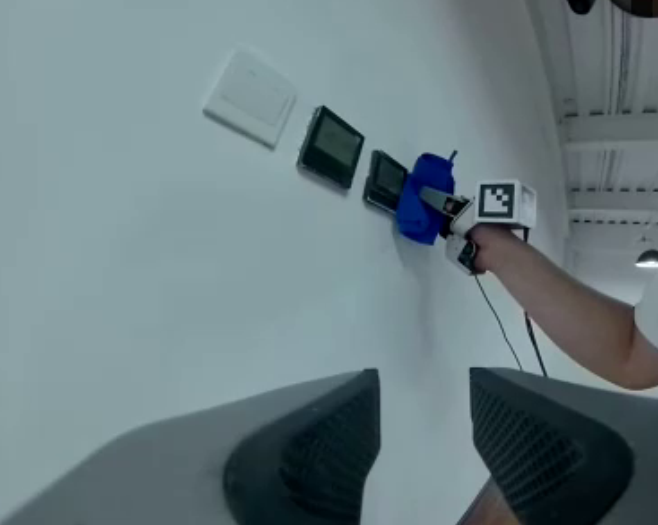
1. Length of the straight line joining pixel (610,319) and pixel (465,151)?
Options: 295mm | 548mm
548mm
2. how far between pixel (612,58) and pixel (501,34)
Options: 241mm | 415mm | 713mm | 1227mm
1227mm
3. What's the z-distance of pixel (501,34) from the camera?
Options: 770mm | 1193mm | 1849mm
770mm
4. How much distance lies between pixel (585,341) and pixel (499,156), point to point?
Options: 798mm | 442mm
798mm
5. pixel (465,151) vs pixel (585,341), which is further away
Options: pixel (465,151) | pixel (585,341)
pixel (465,151)
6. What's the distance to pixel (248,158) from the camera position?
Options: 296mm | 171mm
296mm
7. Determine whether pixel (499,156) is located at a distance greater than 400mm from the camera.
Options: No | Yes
Yes
